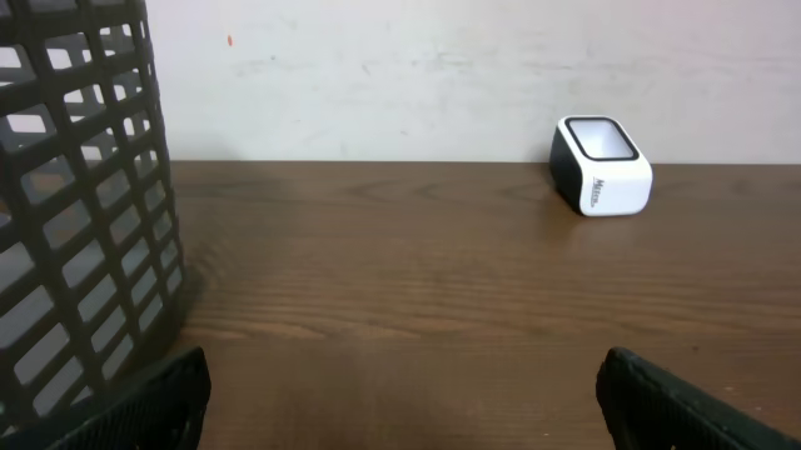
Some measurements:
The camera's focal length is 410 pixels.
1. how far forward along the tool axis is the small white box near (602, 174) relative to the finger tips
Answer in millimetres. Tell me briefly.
Close to 365 millimetres.
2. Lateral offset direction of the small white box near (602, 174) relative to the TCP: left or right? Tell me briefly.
My answer: right.
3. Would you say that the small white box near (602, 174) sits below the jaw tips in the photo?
No.
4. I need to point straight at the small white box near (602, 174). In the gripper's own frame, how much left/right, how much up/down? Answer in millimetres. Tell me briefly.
You'd move 224 millimetres to the right and 77 millimetres down.
